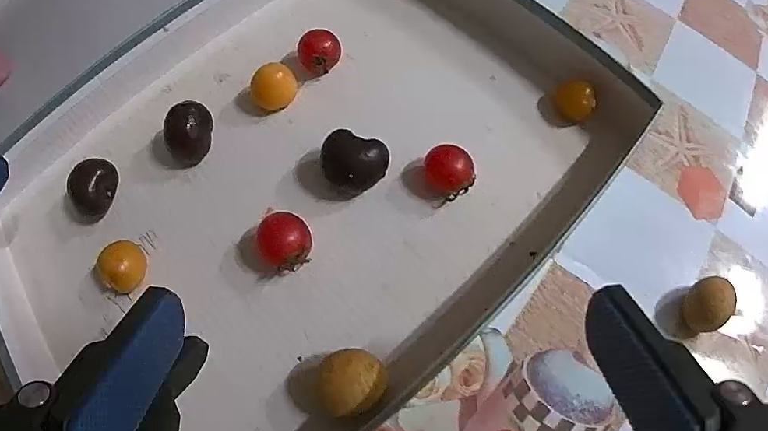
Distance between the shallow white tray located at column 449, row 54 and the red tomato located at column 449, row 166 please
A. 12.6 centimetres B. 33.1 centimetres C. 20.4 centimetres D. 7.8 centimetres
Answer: D
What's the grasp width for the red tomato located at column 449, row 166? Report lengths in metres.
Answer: 0.020 metres
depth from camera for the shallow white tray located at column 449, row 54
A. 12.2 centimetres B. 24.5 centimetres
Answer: B
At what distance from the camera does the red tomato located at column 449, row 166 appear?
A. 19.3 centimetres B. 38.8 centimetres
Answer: A
